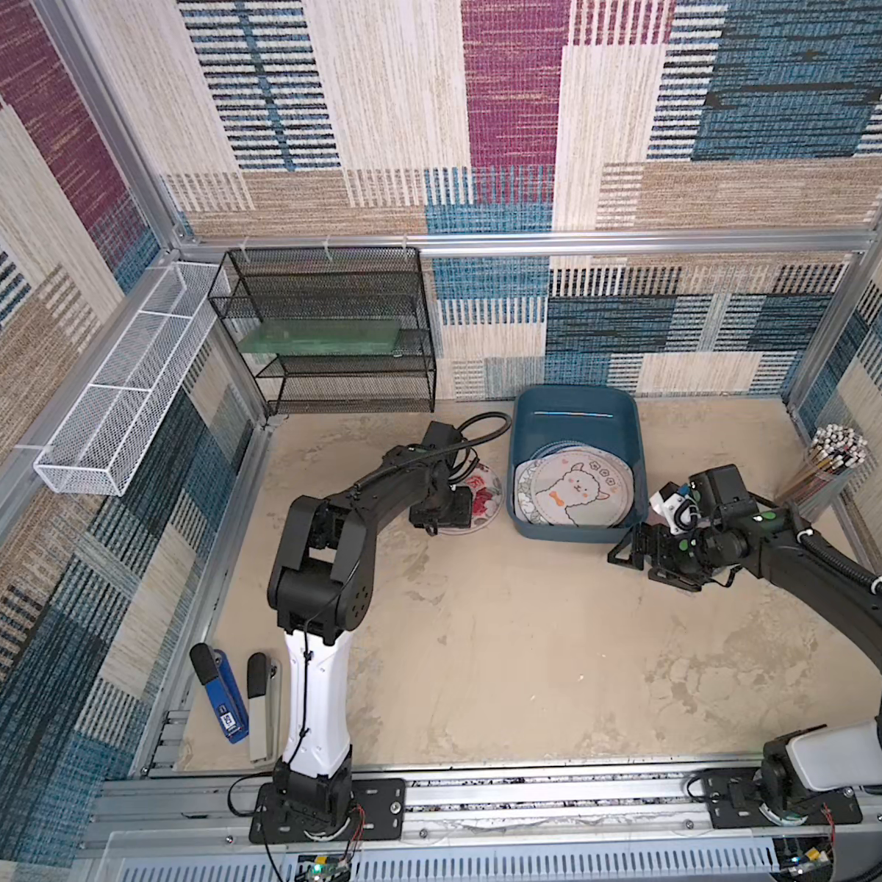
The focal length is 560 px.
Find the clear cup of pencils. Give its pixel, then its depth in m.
(836, 450), 0.899 m
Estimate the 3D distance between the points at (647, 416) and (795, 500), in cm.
34.5
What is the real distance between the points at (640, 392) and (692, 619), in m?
0.543
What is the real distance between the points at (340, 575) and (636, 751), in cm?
51.9
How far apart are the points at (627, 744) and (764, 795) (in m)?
0.182
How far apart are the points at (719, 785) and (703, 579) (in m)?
0.285
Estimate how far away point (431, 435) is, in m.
0.865
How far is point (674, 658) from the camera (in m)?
0.879
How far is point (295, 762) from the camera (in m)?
0.639
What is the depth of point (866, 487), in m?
1.040
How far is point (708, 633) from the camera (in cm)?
90.8
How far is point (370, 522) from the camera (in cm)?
57.3
